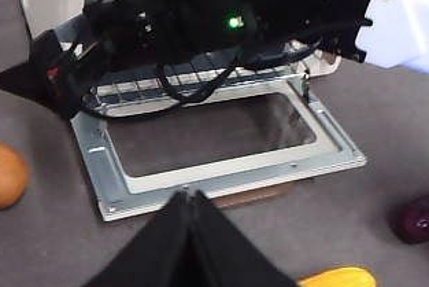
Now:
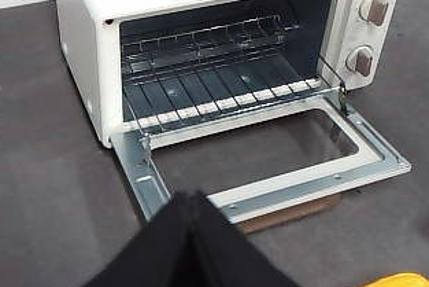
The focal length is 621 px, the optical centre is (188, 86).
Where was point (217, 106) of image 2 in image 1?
[178, 80]
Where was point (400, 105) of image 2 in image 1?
[361, 95]
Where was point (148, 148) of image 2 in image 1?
[104, 118]
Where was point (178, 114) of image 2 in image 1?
[138, 85]
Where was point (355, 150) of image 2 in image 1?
[313, 138]
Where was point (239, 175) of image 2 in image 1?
[195, 153]
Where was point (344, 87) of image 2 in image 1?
[309, 73]
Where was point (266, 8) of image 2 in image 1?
out of view
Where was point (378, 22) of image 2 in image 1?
hidden
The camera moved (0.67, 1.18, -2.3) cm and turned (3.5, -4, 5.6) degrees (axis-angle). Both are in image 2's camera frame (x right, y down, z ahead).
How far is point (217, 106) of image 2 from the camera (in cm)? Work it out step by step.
Match in image 1: (178, 80)
Lens distortion: small
With the camera's turn undone = (178, 80) rotated by (-3.5, 4, -5.6) degrees = (223, 117)
Disparity in y = 117 - 106 = 11 px
Pixels from centre = 117 - 86 = 31 px
Depth = (focal length * move down - pixels from centre * move ahead) / disparity = (621 * 1.18 - 31 * (-2.3)) / 11 = (732.78 - (-71.3)) / 11 = 804.08 / 11 = 73.1 cm
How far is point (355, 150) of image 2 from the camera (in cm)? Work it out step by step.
Match in image 1: (313, 138)
Lens distortion: small
With the camera's turn undone = (313, 138) rotated by (-3.5, 4, -5.6) degrees = (366, 163)
Disparity in y = 163 - 150 = 13 px
Pixels from centre = 163 - 86 = 77 px
Depth = (focal length * move down - pixels from centre * move ahead) / disparity = (621 * 1.18 - 77 * (-2.3)) / 13 = (732.78 - (-177.1)) / 13 = 909.88 / 13 = 70.0 cm
